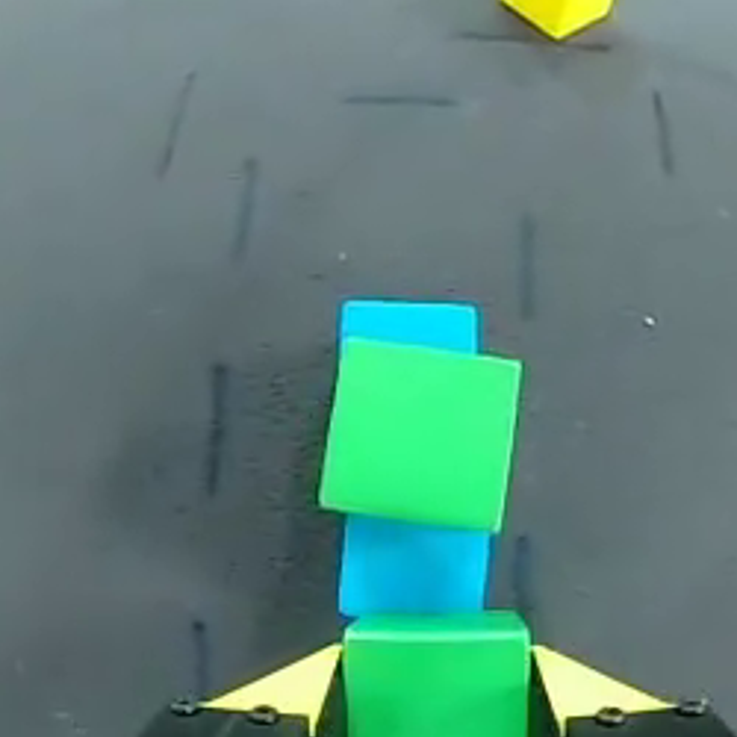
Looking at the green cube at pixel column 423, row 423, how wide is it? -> Roughly 3.0 cm
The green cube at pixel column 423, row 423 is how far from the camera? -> Roughly 10.3 cm
